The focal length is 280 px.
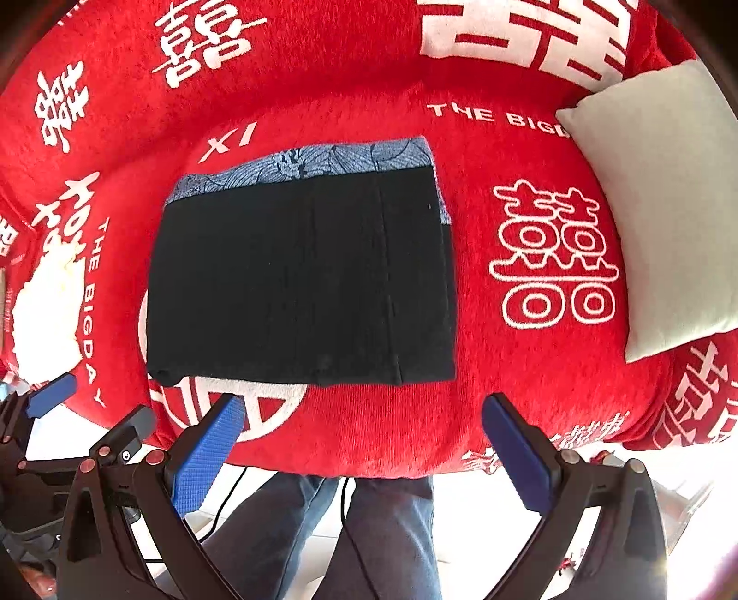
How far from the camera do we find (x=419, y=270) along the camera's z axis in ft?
0.673

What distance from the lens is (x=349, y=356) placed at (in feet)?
0.675

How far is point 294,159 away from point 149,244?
309 mm

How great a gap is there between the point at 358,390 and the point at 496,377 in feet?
0.460

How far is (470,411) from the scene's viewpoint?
260 mm

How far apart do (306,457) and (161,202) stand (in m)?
0.449

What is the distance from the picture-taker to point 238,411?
108 mm

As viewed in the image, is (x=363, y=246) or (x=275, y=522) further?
(x=275, y=522)

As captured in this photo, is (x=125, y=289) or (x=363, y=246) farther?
(x=125, y=289)

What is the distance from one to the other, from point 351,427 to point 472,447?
133 mm

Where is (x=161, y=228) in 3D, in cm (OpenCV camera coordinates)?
(-20.8, -8.9, 22.7)

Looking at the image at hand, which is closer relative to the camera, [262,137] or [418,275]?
[418,275]

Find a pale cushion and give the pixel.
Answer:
[655,203]

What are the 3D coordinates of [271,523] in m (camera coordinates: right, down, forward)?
(-0.144, 0.325, 0.340)

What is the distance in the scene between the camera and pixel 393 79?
11.59 inches

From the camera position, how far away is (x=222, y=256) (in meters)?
0.221

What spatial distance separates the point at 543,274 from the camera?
262mm

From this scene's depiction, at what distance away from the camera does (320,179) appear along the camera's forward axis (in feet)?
0.716
